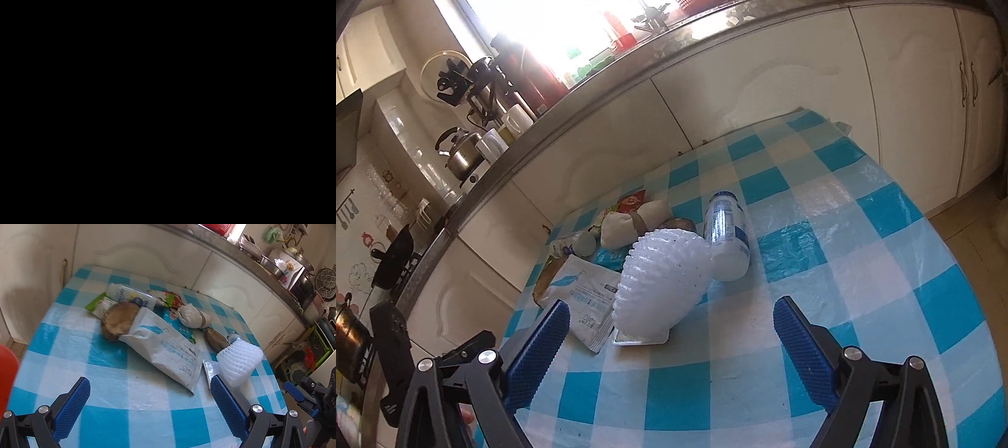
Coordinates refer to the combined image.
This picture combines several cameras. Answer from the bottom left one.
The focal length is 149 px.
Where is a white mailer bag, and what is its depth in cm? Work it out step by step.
Position in the image: (164, 345)
Edges: (132, 323), (200, 373)
Size in the image = sqrt((200 - 132)**2 + (373 - 323)**2) = 84 px
Real size ~ 13.9 cm
Depth = focal length * real size / size in the image = 149 * 13.9 / 84 = 24.7 cm
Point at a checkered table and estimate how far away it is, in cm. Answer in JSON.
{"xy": [143, 420], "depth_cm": 15.6}
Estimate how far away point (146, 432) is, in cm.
14.6
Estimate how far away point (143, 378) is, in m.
0.198
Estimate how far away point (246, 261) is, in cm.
37.6
